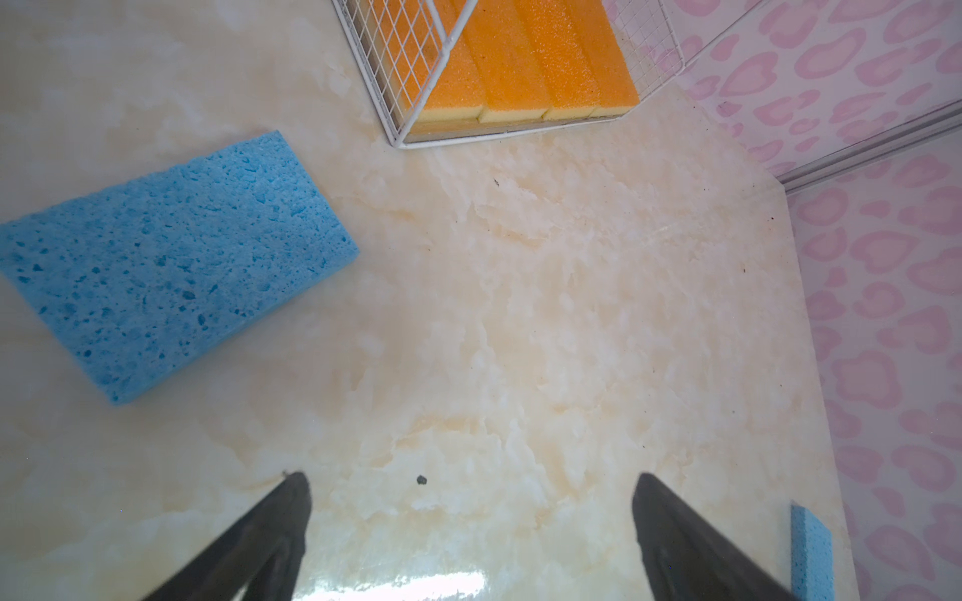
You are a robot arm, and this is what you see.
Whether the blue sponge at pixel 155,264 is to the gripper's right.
no
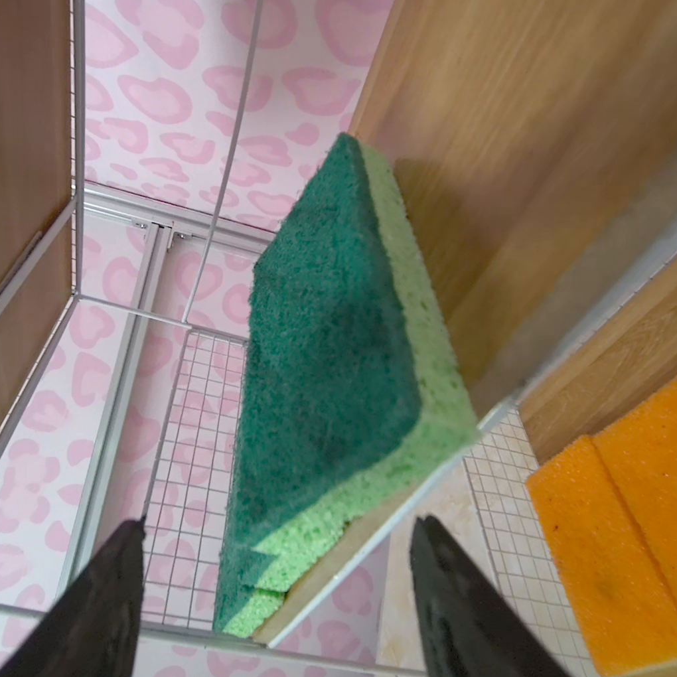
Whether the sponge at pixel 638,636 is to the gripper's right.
yes
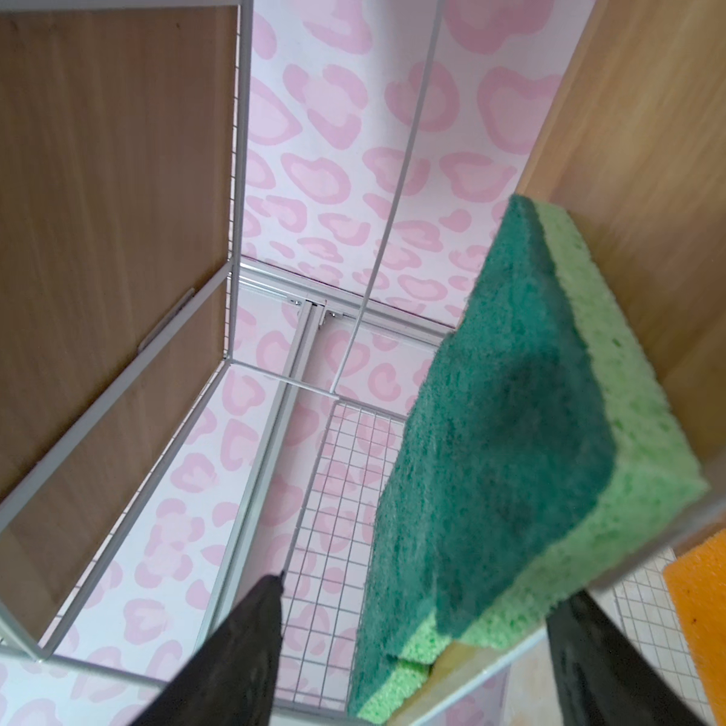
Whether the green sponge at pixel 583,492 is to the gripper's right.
yes
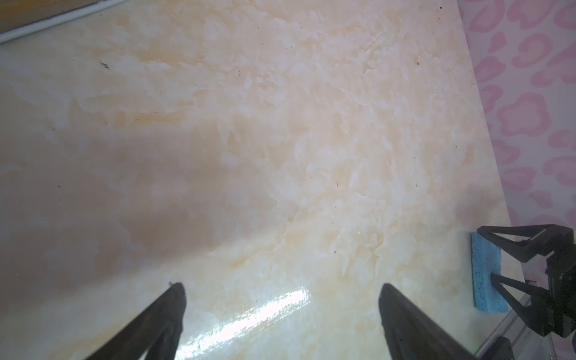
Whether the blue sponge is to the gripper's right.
yes
